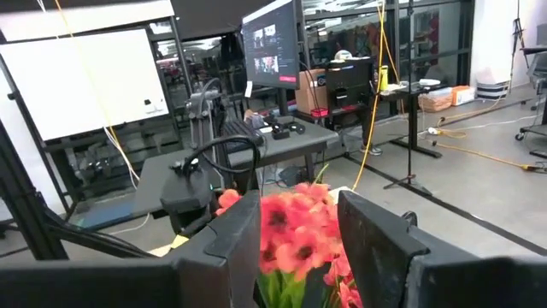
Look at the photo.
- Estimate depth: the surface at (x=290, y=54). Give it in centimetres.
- about 96.7 centimetres
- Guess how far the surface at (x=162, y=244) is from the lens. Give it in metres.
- about 2.185 metres
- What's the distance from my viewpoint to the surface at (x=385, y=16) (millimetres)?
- about 4066 millimetres
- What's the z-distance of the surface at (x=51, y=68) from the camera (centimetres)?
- about 246.8 centimetres
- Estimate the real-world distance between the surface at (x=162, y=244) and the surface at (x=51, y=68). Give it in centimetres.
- about 189.1 centimetres
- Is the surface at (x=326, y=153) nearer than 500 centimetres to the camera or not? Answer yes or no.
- yes
